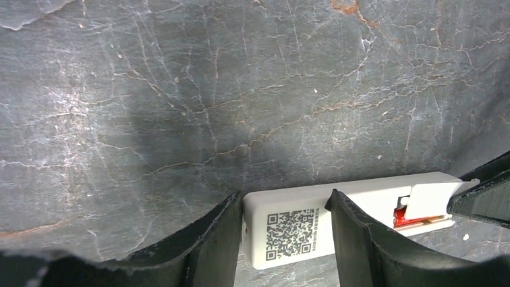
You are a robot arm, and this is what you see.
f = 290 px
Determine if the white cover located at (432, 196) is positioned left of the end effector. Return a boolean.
false
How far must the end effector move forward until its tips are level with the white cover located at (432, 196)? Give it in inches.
0.7
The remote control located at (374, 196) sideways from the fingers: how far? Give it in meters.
right by 0.049
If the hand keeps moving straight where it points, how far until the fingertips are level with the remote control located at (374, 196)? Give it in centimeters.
0.9
